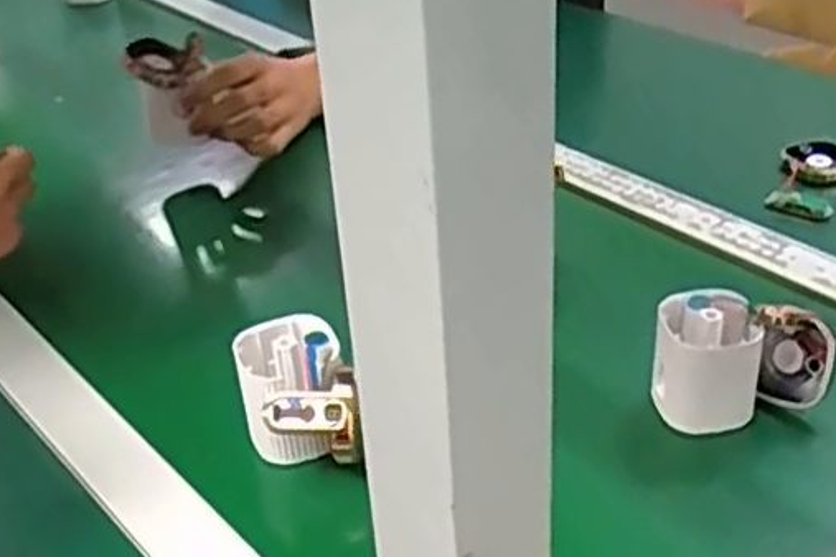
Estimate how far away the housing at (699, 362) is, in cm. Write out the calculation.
Opposite edges: (705, 288), (705, 435)
Physical size ≈ 8.5 cm
Size in the image = 435 − 288 = 147 px
Focal length ≈ 1040 px
Distance from the camera = focal length × physical size ÷ size in the image = 1040 × 8.5 ÷ 147 = 60.1 cm
